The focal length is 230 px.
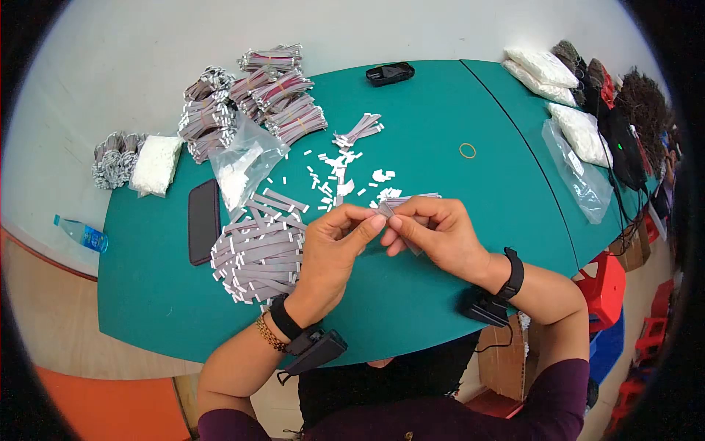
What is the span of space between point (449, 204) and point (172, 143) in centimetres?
57.6

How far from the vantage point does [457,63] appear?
1.530ft

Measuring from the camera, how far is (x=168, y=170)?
1.315 feet

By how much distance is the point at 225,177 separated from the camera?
0.372 metres

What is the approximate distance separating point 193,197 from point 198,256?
134mm

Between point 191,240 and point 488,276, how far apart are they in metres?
0.461

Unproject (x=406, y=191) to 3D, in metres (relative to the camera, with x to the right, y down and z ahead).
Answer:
(0.094, -0.035, 0.334)

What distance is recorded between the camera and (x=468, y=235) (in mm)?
205

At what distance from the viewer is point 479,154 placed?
34.6cm

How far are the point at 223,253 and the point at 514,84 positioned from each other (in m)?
0.800

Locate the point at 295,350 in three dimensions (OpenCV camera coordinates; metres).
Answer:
(-0.052, 0.142, 0.202)

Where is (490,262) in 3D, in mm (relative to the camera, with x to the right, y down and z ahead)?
(162, 53, 208)

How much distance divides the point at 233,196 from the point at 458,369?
22.80 inches

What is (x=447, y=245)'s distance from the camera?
0.208m

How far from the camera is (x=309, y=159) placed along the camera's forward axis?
14.99 inches

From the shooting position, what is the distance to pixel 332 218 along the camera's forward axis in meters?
0.240

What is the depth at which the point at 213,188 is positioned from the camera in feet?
1.264
